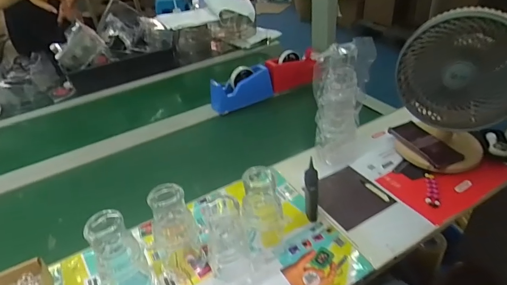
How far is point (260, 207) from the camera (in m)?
0.574
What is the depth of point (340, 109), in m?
0.729
